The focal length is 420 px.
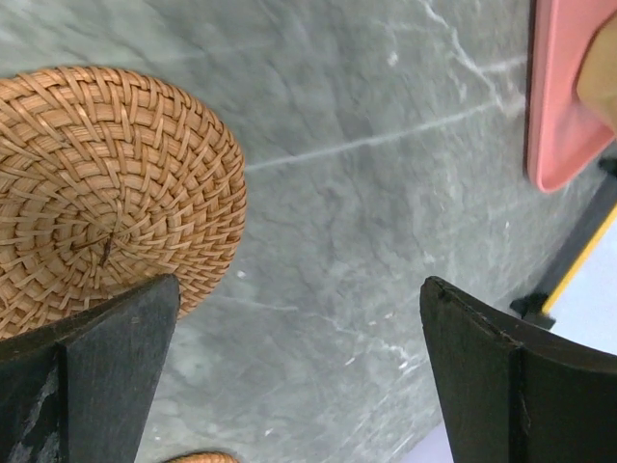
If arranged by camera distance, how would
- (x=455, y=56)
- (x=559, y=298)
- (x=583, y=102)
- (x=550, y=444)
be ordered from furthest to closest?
(x=559, y=298)
(x=583, y=102)
(x=455, y=56)
(x=550, y=444)

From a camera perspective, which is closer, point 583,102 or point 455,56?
point 455,56

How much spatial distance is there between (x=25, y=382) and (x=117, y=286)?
6.9 cm

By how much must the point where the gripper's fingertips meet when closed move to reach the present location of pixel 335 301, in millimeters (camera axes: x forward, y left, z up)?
(80, -19, -20)

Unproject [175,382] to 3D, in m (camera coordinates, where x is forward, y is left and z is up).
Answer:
(0.190, 0.060, -0.068)

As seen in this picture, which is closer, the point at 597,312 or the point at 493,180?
the point at 493,180

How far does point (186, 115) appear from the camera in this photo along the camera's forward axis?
0.129 metres

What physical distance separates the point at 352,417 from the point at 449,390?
0.231 meters

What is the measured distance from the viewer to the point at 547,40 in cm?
20.1

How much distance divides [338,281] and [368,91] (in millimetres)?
99

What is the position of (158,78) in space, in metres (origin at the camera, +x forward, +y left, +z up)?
(0.121, 0.043, 0.044)

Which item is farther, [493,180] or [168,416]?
[493,180]

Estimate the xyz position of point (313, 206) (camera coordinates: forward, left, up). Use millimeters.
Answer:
(183, -2, 11)

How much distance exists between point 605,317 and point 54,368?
44.7 centimetres

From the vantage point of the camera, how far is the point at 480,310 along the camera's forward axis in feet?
0.336

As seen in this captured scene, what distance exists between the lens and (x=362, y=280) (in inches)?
9.19

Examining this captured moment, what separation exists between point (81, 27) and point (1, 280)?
2.81 inches

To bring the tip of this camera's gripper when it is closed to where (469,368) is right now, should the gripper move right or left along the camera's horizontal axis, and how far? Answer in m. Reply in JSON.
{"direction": "right", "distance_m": 0.042}

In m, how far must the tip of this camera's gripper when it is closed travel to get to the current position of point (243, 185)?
0.040

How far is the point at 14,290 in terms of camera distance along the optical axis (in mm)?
119

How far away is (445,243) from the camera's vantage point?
0.267m

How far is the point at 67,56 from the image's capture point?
0.347 feet

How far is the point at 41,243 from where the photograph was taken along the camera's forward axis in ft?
0.394

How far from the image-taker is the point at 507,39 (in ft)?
0.656

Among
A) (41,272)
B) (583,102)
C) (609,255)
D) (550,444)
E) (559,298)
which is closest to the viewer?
(550,444)

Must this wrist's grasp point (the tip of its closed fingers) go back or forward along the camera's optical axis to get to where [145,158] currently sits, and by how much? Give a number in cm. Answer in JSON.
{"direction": "back", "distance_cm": 2.3}

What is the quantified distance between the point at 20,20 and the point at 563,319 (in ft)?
1.485
